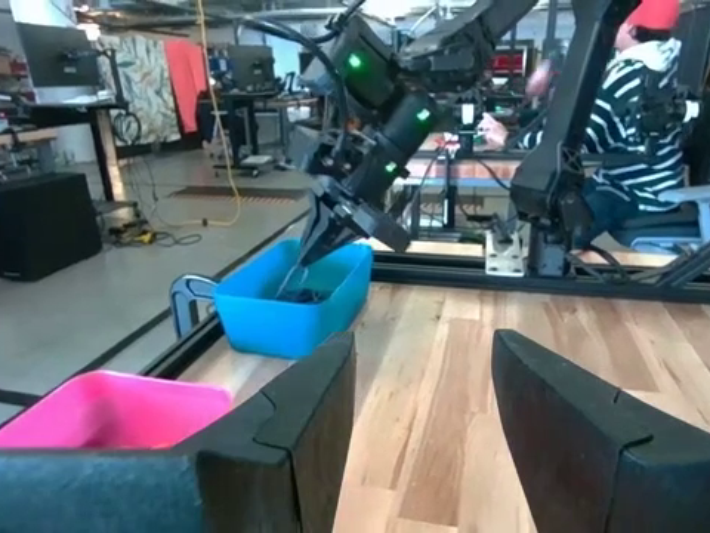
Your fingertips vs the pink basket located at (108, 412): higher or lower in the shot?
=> The fingertips are higher in the shot.
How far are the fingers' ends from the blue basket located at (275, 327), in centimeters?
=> Roughly 38.1 cm.
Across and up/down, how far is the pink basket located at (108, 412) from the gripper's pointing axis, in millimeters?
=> Aligning the claw with the pink basket located at (108, 412) in the gripper's own frame takes 215 mm left and 162 mm down.
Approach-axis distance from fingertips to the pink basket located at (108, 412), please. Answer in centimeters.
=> 19.6 cm along the approach axis.
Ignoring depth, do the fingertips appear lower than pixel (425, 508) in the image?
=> No.
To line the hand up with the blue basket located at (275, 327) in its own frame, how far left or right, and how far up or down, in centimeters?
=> Aligning the claw with the blue basket located at (275, 327) in the gripper's own frame takes 12.0 cm left and 15.8 cm down.
